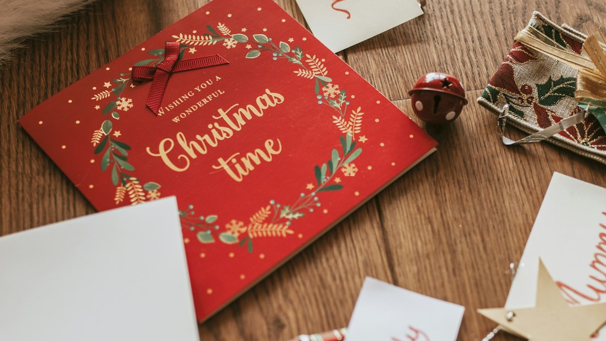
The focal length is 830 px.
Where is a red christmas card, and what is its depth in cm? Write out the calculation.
Location: (232, 138)
Edges: (23, 119), (431, 152)
Size in the image = √((431 − 23)² + (152 − 119)²) = 409 px
Actual size ≈ 18.9 cm
Distance = focal length × actual size ÷ size in the image = 830 × 18.9 ÷ 409 = 38.4 cm
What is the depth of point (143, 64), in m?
0.401
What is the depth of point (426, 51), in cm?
40.7
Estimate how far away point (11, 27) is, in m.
0.397
